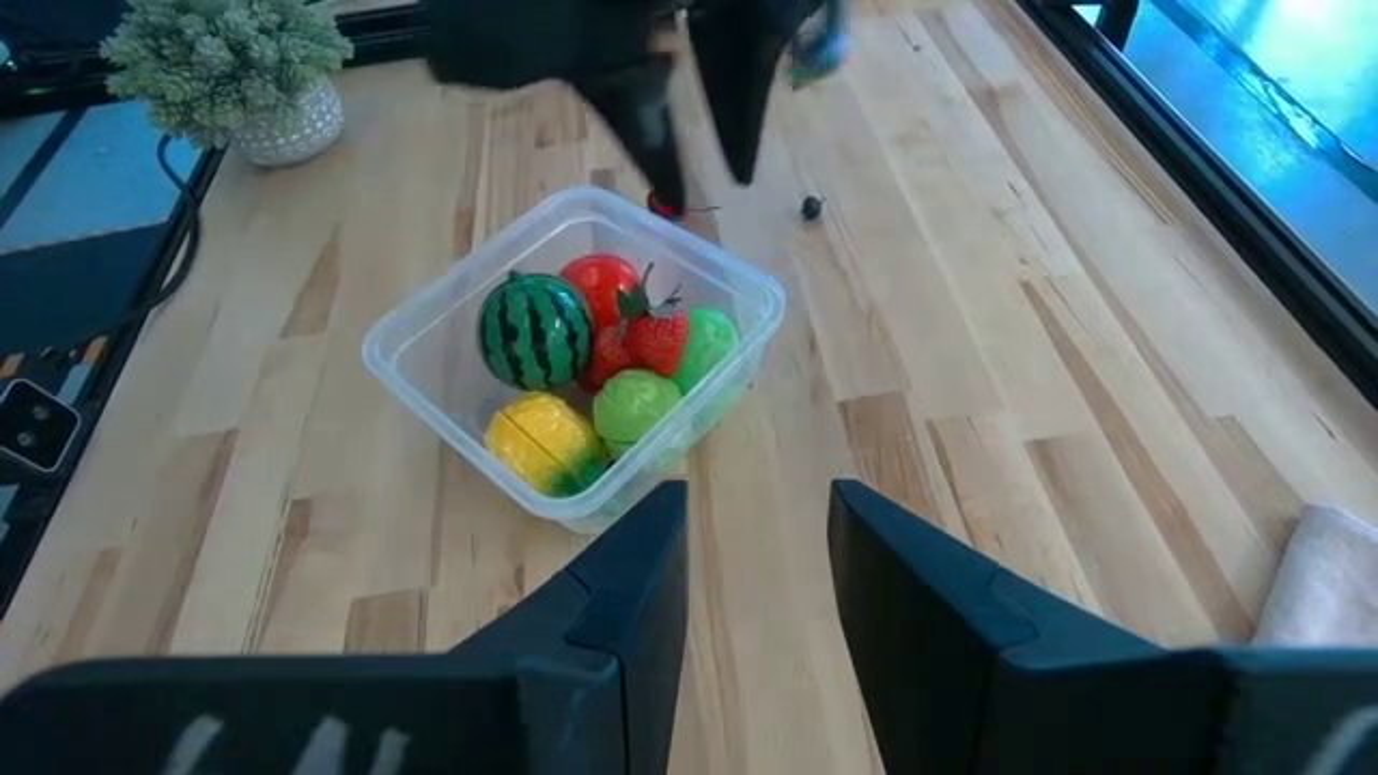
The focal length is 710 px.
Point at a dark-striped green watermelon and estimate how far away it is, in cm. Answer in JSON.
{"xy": [532, 319], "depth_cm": 36.9}
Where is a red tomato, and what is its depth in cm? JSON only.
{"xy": [599, 272], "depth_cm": 40.0}
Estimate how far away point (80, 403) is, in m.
0.446
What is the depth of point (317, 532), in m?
0.381
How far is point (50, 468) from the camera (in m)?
0.408
